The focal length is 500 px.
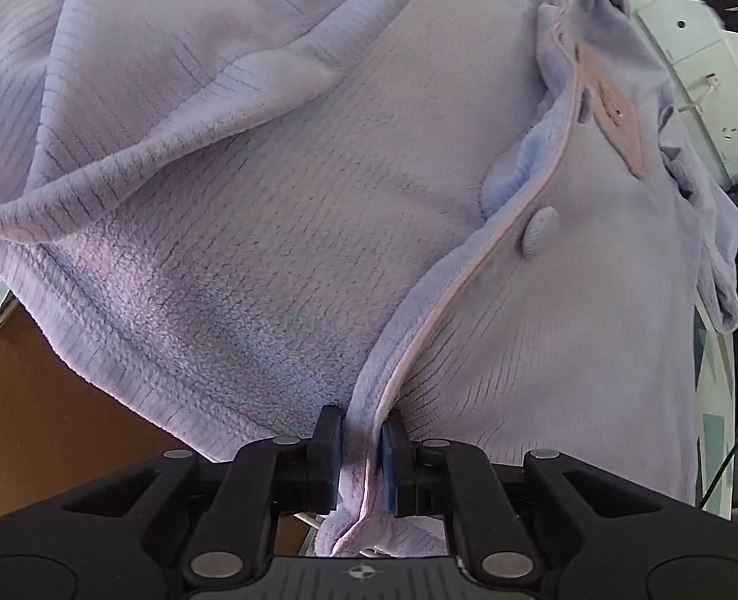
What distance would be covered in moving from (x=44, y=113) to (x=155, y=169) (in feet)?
0.102

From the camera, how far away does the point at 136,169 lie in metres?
0.095

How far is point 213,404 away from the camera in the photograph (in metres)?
0.134

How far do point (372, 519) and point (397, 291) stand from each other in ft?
0.237

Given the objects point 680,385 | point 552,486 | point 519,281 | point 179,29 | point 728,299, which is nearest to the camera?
point 552,486

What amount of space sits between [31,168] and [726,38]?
699mm

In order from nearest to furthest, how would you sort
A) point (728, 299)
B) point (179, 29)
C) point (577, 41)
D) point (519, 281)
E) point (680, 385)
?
point (179, 29), point (519, 281), point (680, 385), point (577, 41), point (728, 299)

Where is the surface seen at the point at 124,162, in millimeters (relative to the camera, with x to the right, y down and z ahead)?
(-51, -29, 93)

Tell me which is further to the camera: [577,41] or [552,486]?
[577,41]

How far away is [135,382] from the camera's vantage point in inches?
4.97

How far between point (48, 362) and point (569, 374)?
77.5cm

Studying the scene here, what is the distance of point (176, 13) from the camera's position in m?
0.110

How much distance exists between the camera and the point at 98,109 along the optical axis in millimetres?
96

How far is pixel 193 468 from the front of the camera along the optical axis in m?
0.088

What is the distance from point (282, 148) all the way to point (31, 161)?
0.245 ft

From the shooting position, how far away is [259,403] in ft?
0.453

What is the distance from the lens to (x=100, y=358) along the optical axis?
12.3cm

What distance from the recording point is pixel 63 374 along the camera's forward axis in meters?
0.696

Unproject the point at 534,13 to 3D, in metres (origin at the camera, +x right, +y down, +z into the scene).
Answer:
(0.136, -0.234, 0.345)

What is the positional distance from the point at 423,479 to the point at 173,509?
51 mm

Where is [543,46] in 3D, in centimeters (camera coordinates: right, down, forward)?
(11.7, -17.0, 29.0)

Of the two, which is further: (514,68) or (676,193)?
(676,193)

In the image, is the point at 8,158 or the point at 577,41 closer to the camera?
the point at 8,158
